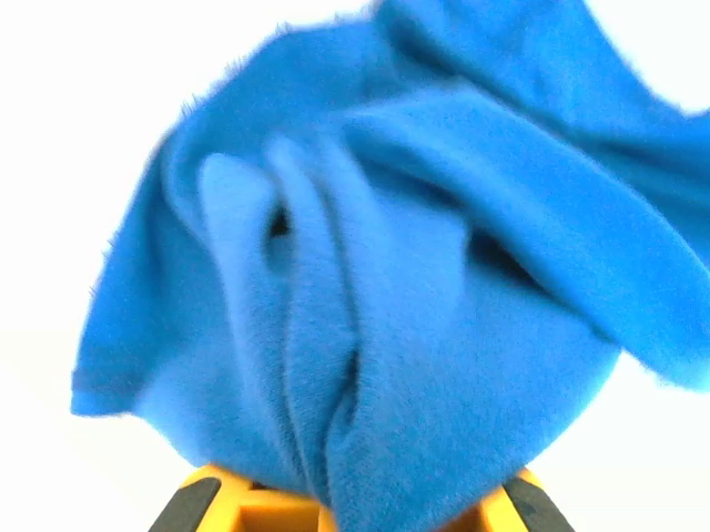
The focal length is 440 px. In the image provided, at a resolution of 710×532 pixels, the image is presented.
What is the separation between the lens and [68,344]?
7.59 inches

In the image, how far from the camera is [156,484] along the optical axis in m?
0.203

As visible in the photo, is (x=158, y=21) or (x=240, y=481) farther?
(x=158, y=21)

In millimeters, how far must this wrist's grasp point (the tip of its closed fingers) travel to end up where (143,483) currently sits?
160

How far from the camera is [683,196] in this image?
21.5cm

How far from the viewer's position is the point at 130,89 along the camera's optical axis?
204 millimetres

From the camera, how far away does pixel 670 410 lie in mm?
312

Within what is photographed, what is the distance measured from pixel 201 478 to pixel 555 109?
0.743 feet

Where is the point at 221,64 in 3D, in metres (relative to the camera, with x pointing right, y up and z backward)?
(-0.065, 0.101, -0.217)

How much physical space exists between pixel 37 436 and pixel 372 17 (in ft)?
0.844

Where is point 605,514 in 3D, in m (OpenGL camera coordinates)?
(0.171, -0.167, -0.290)

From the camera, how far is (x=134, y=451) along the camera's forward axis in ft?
0.656

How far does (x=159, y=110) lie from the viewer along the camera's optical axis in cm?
20.7

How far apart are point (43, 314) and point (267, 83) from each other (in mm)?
146

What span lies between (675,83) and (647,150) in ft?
0.526

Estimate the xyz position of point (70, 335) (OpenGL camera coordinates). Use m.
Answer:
(-0.125, -0.031, -0.193)

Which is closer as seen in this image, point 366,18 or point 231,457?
point 231,457

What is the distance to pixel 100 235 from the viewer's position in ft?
0.650

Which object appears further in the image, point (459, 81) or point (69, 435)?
point (459, 81)

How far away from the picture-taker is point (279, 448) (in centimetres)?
7.3

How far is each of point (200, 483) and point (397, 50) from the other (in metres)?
0.224

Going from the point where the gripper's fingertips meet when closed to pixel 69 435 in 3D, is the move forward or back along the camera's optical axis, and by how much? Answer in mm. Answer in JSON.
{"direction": "forward", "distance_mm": 99}

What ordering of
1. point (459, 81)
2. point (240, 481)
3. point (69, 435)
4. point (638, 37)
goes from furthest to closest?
point (638, 37), point (459, 81), point (69, 435), point (240, 481)

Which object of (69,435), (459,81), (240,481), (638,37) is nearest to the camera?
(240,481)

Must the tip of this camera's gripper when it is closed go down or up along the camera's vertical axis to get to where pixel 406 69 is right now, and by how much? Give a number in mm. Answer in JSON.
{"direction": "up", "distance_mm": 136}

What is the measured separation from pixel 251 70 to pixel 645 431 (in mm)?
343

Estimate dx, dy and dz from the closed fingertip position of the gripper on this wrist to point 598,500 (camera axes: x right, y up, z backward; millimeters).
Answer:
(164, -122, -195)
